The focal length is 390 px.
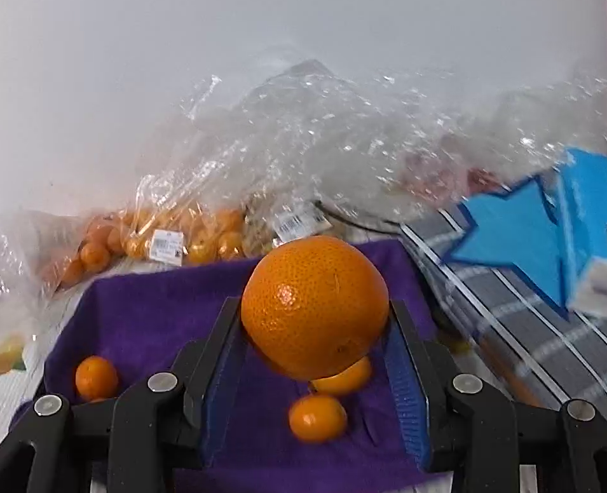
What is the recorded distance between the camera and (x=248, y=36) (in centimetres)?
40.2

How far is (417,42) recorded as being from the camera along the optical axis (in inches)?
15.73

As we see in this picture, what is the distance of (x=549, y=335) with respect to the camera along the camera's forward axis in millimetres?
217

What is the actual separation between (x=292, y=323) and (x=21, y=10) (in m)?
0.575

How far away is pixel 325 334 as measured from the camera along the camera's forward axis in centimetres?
9.8

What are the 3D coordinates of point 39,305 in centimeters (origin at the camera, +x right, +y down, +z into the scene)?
(-34.7, 8.6, 42.8)

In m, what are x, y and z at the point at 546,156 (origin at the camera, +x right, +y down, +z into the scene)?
(0.276, -0.097, 0.375)

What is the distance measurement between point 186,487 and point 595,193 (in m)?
0.362

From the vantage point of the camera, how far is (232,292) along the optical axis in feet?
1.213

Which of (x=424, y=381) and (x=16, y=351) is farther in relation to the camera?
(x=16, y=351)

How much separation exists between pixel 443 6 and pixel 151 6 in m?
0.348

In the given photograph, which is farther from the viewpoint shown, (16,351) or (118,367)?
(16,351)

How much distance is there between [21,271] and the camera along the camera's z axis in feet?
1.105

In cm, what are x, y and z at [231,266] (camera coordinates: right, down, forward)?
(-6.8, 1.9, 36.7)

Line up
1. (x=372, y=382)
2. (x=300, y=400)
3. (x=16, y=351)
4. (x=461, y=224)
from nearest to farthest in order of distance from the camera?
(x=300, y=400) < (x=372, y=382) < (x=461, y=224) < (x=16, y=351)

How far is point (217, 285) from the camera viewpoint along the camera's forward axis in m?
0.370

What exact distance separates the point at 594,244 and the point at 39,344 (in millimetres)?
540

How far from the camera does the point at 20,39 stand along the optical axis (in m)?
0.383

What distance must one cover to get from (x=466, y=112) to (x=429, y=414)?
1.395 ft

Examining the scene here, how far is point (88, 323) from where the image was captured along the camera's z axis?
0.355m

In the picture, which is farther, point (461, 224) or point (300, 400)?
point (461, 224)

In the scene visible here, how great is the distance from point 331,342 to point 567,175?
1.020 feet

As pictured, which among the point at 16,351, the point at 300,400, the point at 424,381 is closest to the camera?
the point at 424,381
